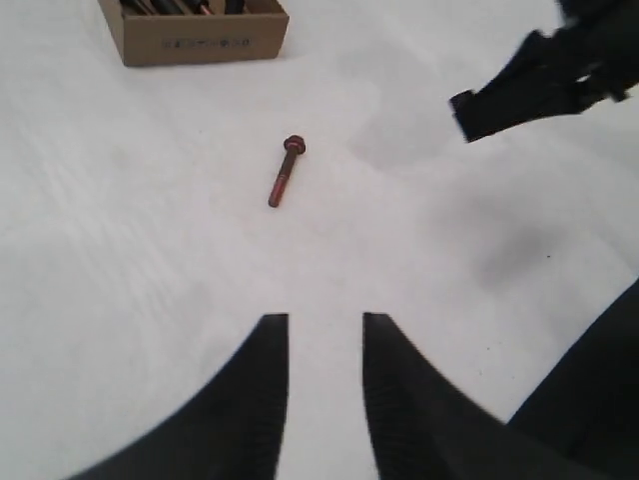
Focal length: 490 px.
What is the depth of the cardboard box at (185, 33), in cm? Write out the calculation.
Actual size ~ 15.3 cm
Edges: (111, 33), (285, 33)
Apparent size = 285 - 111 = 174 px
Depth = focal length * actual size / apparent size = 490 * 15.3 / 174 = 43.1 cm
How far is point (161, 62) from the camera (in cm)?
43.7
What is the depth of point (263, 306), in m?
0.36
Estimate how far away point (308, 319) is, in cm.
36.4
